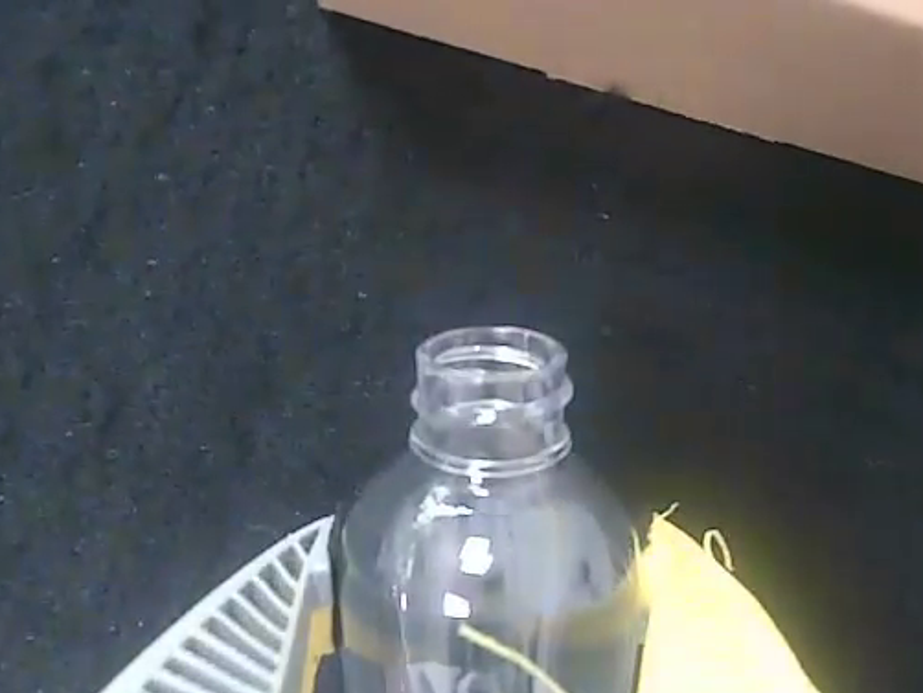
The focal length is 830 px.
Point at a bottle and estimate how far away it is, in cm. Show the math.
Pixel: (489, 532)
Endpoints: (339, 604), (640, 604)
Size in pixels = 640 - 339 = 301 px
Physical size ~ 4.1 cm
Distance = focal length * physical size / size in pixels = 830 * 4.1 / 301 = 11.3 cm
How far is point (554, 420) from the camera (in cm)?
11.2
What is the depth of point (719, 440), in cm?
18.4
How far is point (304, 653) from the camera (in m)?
0.106
